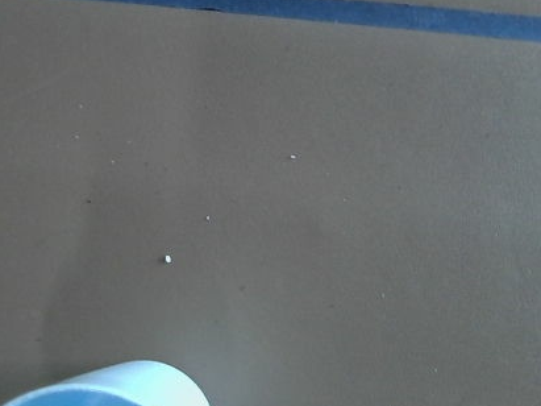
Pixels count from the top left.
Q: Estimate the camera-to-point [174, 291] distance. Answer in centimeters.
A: 24.7
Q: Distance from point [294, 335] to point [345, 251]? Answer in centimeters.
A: 4.0
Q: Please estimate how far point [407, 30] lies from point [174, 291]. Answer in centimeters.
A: 14.2
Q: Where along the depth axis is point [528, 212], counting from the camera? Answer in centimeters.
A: 24.7
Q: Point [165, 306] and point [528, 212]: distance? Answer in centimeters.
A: 14.9
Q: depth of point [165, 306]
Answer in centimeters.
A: 24.7
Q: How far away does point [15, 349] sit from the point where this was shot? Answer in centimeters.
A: 24.6
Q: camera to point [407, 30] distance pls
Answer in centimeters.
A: 25.1
